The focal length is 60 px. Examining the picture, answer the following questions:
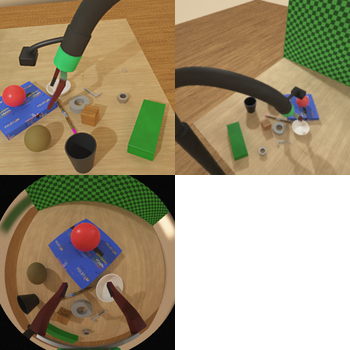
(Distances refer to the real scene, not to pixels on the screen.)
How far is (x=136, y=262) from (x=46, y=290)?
1.163 ft

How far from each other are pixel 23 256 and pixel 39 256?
0.121m

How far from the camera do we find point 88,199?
0.232m

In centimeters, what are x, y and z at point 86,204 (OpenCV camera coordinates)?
(-0.6, -33.6, 23.2)

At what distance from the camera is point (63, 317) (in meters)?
0.108

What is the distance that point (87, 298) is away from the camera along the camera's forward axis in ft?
0.520

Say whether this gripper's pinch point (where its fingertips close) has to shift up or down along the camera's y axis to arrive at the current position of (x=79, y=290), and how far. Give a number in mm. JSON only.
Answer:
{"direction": "down", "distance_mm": 31}

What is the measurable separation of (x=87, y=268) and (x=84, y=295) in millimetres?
83

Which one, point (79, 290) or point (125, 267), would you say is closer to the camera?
point (79, 290)

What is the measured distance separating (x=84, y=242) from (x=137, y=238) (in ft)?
0.940

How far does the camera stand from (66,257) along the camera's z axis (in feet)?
0.499

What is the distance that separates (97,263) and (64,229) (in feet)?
0.576

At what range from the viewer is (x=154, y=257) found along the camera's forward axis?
19.9cm

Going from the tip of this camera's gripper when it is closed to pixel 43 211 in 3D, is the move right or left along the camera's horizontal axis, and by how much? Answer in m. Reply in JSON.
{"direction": "left", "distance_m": 0.297}

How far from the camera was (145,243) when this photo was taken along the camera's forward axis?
0.681 feet

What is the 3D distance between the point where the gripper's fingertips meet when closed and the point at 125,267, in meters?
0.146

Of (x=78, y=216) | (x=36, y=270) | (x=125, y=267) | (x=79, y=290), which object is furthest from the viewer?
(x=78, y=216)

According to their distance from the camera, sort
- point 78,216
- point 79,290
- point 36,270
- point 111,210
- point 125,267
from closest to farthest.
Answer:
1. point 36,270
2. point 79,290
3. point 125,267
4. point 78,216
5. point 111,210

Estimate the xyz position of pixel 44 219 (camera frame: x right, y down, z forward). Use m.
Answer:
(-0.242, -0.242, 0.207)

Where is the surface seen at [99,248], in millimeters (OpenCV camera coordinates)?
(34, -39, 160)

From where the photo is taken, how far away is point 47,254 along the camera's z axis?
0.176 metres

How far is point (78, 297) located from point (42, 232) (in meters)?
0.294

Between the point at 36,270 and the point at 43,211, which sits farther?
the point at 43,211

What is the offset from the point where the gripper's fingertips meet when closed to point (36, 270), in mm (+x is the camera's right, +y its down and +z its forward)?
(-126, -29, -18)

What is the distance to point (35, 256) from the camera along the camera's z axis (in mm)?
172

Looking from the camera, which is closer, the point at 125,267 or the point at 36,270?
the point at 36,270

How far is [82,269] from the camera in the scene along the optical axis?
0.488 feet
